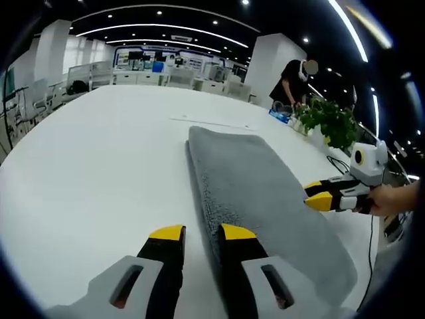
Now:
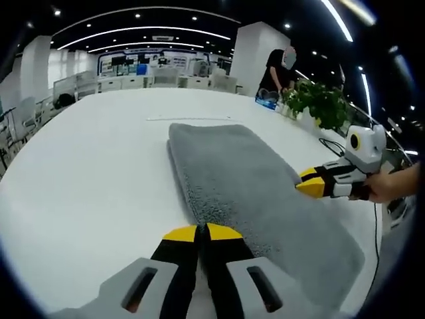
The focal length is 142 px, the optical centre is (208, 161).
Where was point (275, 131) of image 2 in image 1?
[287, 145]
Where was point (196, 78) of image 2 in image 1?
[211, 82]
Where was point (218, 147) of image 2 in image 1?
[240, 155]
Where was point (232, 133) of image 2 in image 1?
[252, 143]
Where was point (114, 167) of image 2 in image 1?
[136, 162]
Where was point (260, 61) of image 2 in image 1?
[275, 72]
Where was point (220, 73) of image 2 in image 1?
[235, 80]
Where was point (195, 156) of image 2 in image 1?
[220, 162]
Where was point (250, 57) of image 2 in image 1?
[266, 67]
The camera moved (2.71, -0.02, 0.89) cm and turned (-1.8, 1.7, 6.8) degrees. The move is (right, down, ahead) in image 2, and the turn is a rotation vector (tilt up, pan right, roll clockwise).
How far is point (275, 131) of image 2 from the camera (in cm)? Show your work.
Match in image 1: (287, 145)
Lens distortion: too large to triangulate
Depth ≈ 42.4 cm
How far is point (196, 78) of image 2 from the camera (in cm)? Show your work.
Match in image 1: (211, 82)
Lens distortion: too large to triangulate
Depth ≈ 228.5 cm
